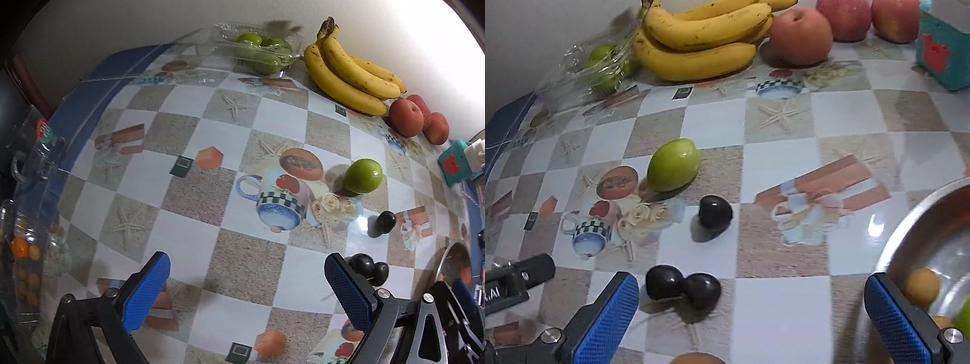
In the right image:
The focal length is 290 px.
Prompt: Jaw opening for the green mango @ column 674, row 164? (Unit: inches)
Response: 2

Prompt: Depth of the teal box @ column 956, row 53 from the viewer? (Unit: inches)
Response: 8

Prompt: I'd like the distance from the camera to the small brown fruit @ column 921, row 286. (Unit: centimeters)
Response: 15

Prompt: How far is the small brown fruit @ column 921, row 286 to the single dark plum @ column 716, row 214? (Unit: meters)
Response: 0.15

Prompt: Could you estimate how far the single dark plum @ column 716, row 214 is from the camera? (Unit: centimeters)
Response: 21

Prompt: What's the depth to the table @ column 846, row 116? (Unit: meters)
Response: 0.26

